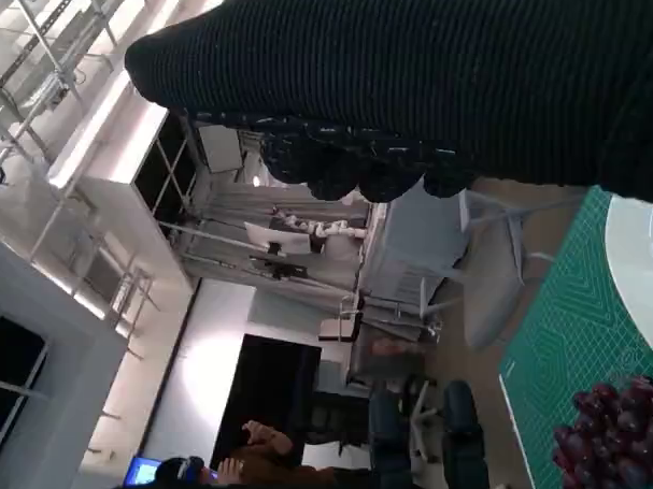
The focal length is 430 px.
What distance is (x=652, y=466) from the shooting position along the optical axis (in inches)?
12.95

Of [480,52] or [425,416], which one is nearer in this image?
[480,52]

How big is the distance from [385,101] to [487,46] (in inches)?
0.69

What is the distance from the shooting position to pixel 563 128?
6.2 cm

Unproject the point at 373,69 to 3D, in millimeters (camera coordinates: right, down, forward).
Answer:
(8, -29, 72)

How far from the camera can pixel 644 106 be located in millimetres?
54

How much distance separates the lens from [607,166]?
0.060 m

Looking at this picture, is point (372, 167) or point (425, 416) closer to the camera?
point (372, 167)

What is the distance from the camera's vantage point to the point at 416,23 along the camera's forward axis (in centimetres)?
6.8

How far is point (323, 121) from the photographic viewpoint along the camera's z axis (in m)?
0.081

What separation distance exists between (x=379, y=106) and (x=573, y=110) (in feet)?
0.097

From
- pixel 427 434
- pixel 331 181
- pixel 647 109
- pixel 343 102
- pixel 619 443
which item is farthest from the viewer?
pixel 427 434

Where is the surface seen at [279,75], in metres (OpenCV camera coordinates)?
(-0.009, -0.031, 0.079)

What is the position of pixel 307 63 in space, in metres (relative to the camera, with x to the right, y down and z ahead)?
(-0.003, -0.032, 0.076)

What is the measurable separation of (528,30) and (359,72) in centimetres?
2.6

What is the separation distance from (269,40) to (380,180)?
55 mm

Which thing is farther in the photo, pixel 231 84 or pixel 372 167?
pixel 372 167

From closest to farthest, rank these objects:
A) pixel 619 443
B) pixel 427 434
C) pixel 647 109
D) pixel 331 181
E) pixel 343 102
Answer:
1. pixel 647 109
2. pixel 343 102
3. pixel 331 181
4. pixel 619 443
5. pixel 427 434

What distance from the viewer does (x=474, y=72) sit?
65 mm

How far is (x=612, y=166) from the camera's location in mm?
61

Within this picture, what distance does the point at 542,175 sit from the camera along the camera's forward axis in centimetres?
6.9

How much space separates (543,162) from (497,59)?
0.017m
